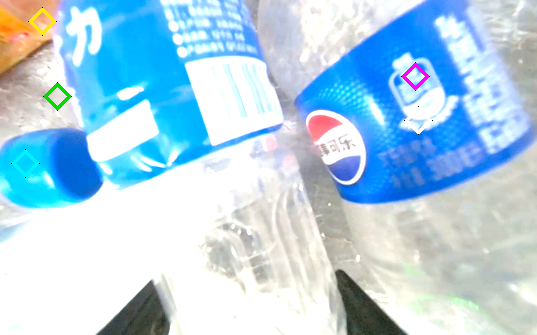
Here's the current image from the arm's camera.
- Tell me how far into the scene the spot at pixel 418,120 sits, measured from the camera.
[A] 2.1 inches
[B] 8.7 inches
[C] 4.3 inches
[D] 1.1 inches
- [A] 2.1 inches
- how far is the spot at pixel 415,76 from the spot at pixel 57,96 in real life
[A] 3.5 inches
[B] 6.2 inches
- [B] 6.2 inches
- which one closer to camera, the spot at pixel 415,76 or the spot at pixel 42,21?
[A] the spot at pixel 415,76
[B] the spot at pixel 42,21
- [A] the spot at pixel 415,76
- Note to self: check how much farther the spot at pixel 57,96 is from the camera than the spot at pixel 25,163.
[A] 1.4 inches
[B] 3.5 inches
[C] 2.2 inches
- [A] 1.4 inches
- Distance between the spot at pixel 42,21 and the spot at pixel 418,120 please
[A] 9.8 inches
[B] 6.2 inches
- [B] 6.2 inches
